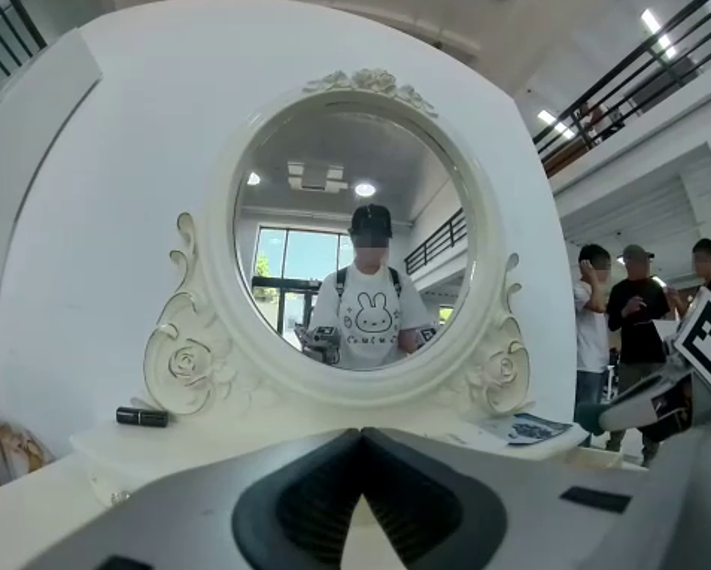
* **farther one between the spot at pixel (312, 109) and the spot at pixel (163, 203):** The spot at pixel (312, 109)
* **the spot at pixel (182, 176) observed depth:** 328 mm
* **measured distance the spot at pixel (312, 109) to the spot at pixel (182, 176):** 297 mm
